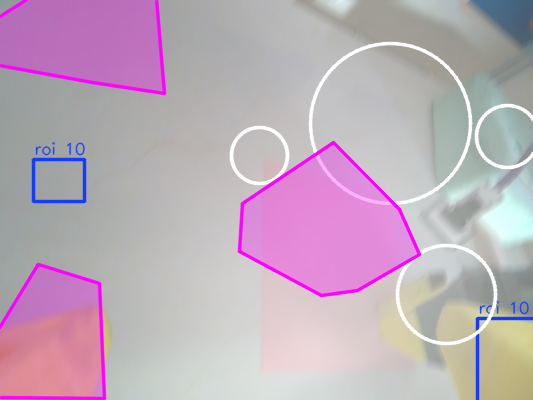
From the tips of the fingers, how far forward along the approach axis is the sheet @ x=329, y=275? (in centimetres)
about 19.4 centimeters

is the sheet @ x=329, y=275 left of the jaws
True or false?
false

